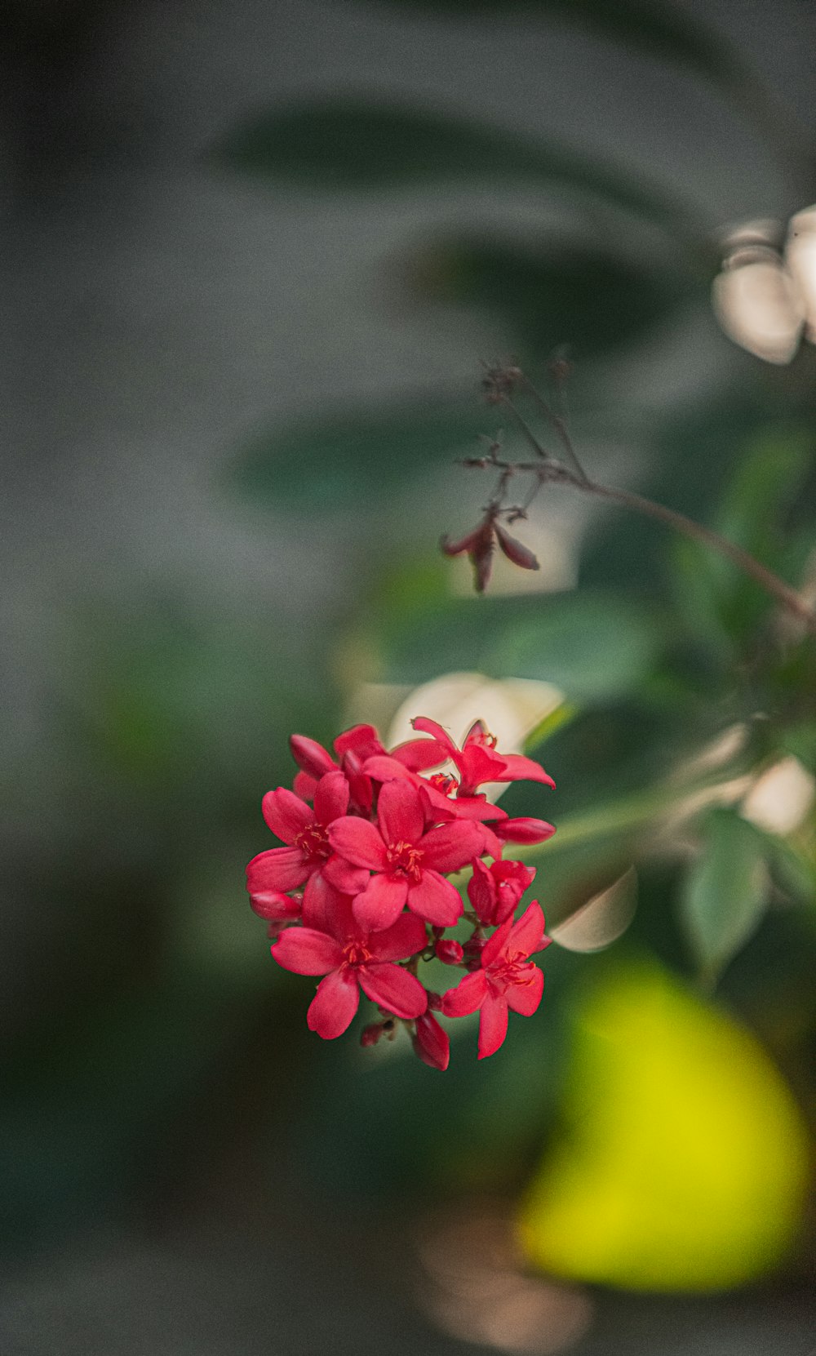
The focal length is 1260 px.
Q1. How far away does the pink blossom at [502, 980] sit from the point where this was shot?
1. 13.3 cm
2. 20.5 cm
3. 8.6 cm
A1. 2

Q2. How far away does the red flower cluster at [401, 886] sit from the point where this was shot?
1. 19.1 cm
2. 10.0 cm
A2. 1

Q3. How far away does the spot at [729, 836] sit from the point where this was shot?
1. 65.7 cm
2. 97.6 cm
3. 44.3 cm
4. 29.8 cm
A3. 4

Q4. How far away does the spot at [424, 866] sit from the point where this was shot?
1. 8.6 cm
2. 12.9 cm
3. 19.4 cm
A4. 3

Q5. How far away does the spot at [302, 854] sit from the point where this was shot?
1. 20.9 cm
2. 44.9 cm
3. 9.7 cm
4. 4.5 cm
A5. 1

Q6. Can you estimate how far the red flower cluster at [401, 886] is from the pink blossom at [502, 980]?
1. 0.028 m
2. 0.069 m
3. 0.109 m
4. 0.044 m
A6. 1

